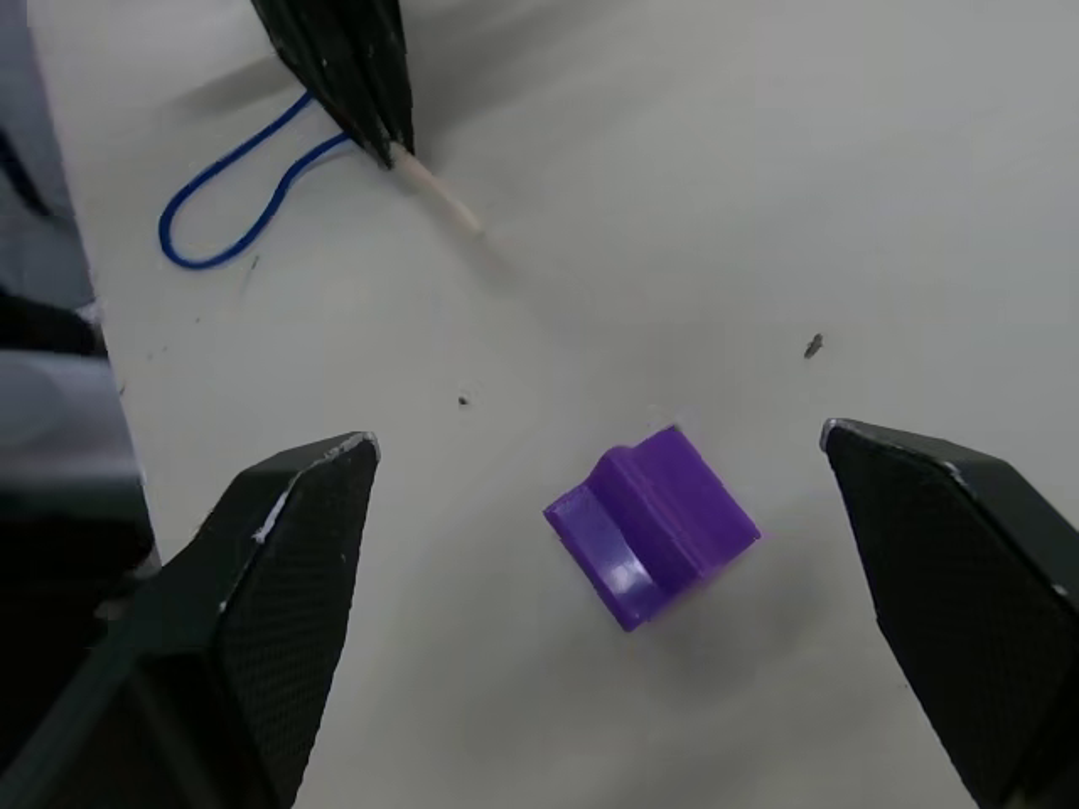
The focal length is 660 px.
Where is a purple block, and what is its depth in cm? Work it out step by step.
Pixel: (653, 523)
Edges: (584, 570), (713, 473)
Size in the image = √((713 - 584)² + (570 - 473)²) = 161 px
Real size ≈ 3.1 cm
Distance from the camera = focal length × real size / size in the image = 660 × 3.1 / 161 = 12.7 cm
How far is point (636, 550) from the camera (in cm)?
12.4
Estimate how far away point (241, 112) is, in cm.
20.8
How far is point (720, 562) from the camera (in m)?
0.117
